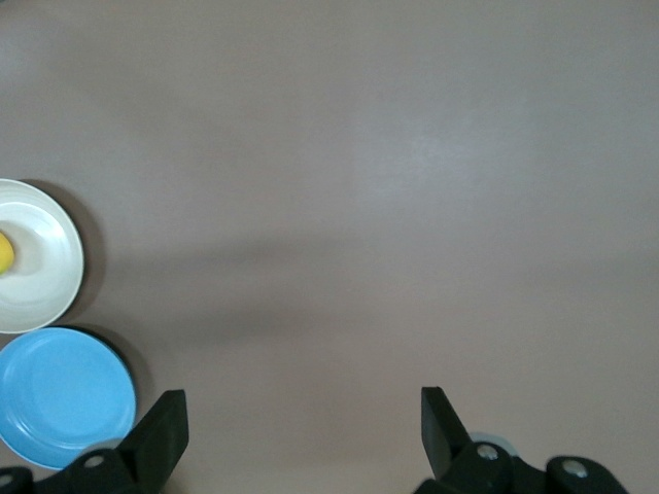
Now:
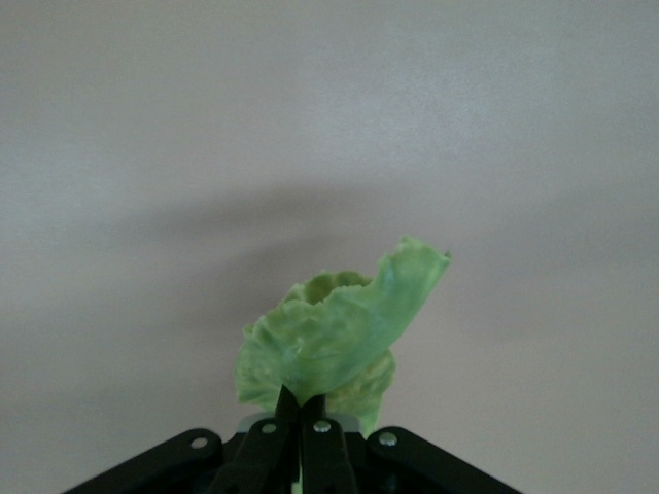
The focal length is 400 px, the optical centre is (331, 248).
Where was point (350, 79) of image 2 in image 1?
[487, 132]
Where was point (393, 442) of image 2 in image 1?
on the gripper
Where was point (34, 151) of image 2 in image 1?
[275, 154]
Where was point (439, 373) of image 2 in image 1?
[522, 332]
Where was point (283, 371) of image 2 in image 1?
moved
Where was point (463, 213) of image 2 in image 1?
[549, 222]
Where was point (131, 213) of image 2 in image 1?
[331, 200]
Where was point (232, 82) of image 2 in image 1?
[414, 125]
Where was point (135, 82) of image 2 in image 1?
[352, 118]
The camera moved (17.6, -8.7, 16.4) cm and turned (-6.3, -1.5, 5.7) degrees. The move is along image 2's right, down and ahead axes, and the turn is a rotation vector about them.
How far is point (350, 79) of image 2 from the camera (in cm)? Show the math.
In image 1: (487, 132)
Lens distortion: small
With the camera's turn undone = (487, 132) rotated by (6.3, 1.5, -5.7) degrees = (491, 65)
Parallax in x = 491 - 350 = 141 px
Pixels from centre = 491 - 331 = 160 px
Depth = (focal length * move right - pixels from centre * move ahead) / parallax = (400 * 17.6 - 160 * 16.4) / 141 = (7040 - 2624) / 141 = 4416 / 141 = 31.3 cm
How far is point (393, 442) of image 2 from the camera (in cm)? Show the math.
In image 1: it moves with the camera, so can't triangulate
Estimated depth ≈ 10.7 cm
